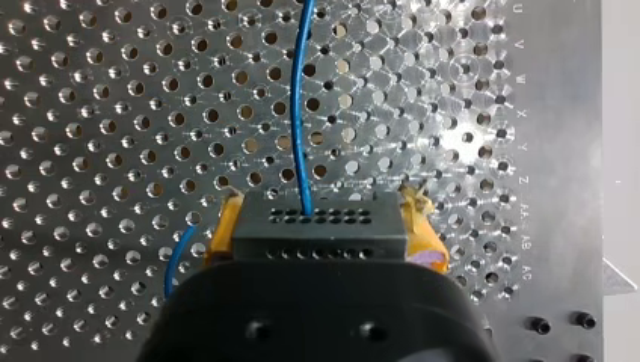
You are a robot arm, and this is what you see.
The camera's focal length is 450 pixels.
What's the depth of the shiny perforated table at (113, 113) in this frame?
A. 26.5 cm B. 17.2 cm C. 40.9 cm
A. 26.5 cm
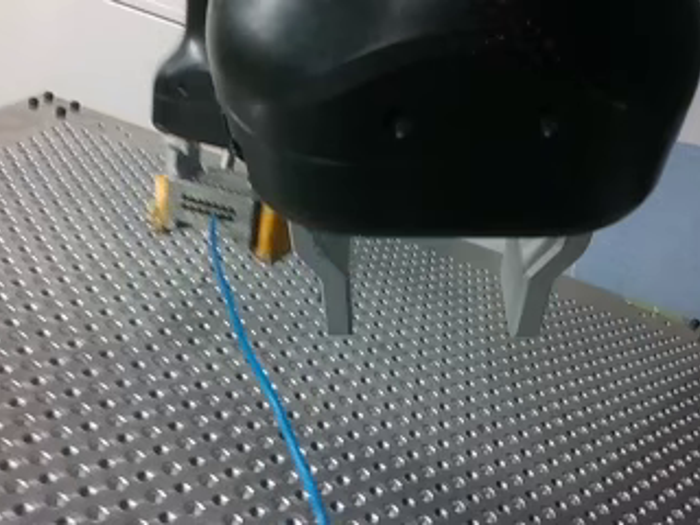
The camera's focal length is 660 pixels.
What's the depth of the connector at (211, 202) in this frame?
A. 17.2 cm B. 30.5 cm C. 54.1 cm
B. 30.5 cm
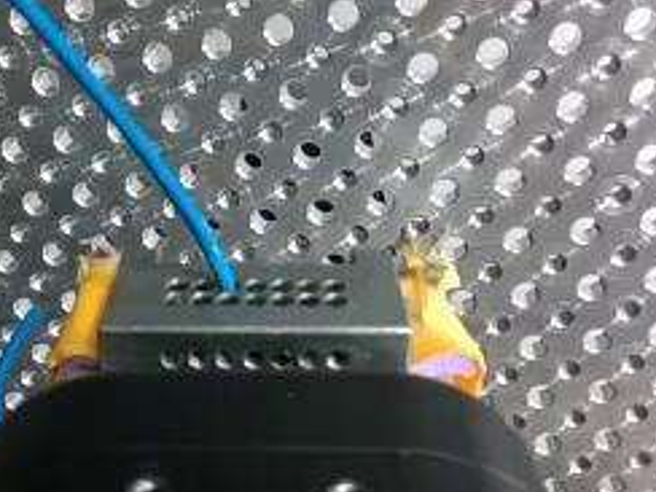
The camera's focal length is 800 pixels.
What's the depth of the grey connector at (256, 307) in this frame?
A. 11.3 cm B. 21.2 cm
A. 11.3 cm
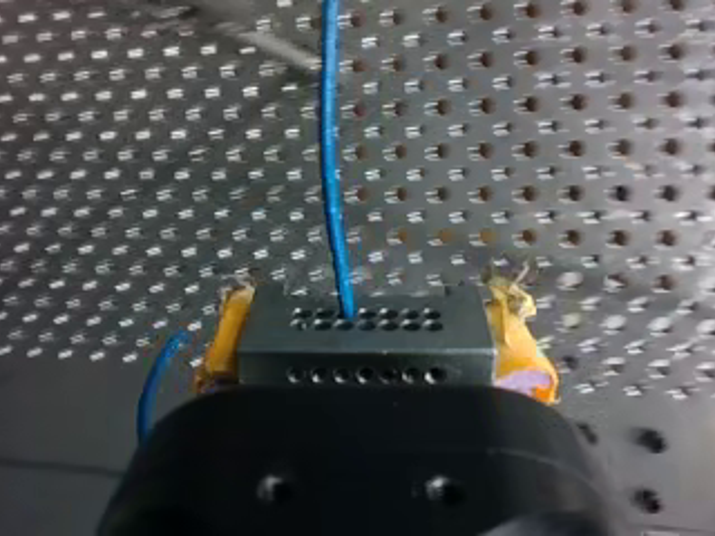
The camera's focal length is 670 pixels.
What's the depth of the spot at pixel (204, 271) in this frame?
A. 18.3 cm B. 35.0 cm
B. 35.0 cm
